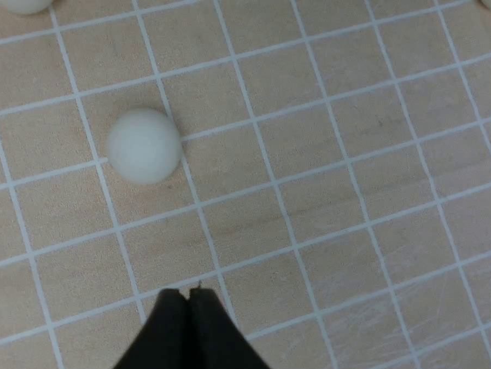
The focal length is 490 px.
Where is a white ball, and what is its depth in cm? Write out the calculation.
Location: (145, 151)
Endpoints: (142, 109), (147, 184)
Size in pixels = sqrt((147 - 142)^2 + (184 - 109)^2) = 75 px
Real size ≈ 3.8 cm
Distance from the camera = focal length * real size / size in pixels = 490 * 3.8 / 75 = 24.8 cm
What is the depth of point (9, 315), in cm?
25.8
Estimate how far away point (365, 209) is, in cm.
29.6
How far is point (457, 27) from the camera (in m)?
0.32
